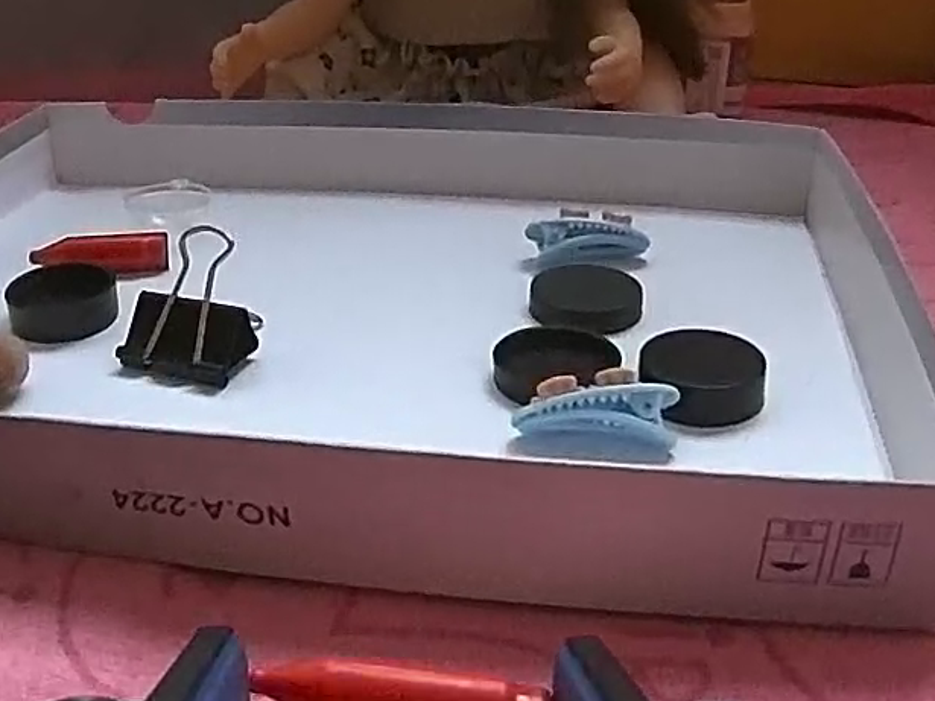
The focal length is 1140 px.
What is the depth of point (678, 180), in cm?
39.4
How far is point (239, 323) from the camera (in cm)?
29.9
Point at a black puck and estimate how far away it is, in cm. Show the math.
Location: (718, 373)
Edges: (640, 378), (765, 378)
Span in the image = 765 - 640 = 125 px
Actual span ≈ 3.2 cm
Distance from the camera = focal length * actual span / span in the image = 1140 * 3.2 / 125 = 29.2 cm
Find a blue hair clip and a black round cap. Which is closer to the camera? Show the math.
Blue hair clip: at (625, 414), depth ≈ 26.1 cm
Black round cap: at (566, 298), depth ≈ 32.4 cm
Compare the depths: 26.1 < 32.4
Closer to the camera: blue hair clip
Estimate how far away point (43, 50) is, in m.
0.559
